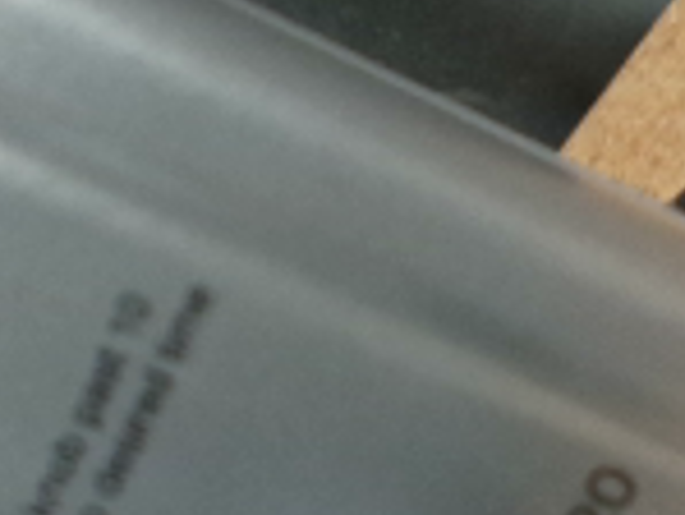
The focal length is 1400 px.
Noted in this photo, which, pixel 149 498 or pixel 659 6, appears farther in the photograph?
pixel 659 6

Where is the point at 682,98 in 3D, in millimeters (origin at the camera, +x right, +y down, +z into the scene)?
(73, -34, 306)

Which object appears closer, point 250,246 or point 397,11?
point 250,246

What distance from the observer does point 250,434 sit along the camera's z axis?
0.220 feet

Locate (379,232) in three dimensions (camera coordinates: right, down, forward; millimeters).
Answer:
(2, -1, 67)

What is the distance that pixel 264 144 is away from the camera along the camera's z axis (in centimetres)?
6.5

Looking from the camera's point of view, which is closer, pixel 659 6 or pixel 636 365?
pixel 636 365

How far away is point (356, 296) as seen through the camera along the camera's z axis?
67 mm

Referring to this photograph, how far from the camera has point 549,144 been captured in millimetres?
357

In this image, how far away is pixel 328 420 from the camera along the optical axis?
0.07 metres

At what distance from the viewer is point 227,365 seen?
6.6cm

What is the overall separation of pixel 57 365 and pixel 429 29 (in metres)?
0.28

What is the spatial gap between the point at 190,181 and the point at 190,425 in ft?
0.04

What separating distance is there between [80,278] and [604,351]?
0.03 metres

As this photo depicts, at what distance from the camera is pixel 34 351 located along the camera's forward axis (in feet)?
0.21

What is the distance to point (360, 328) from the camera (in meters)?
0.07

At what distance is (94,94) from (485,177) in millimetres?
19

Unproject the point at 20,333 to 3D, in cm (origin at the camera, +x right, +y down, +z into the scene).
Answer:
(-1.5, 0.3, 6.4)

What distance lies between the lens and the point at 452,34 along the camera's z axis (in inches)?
13.47
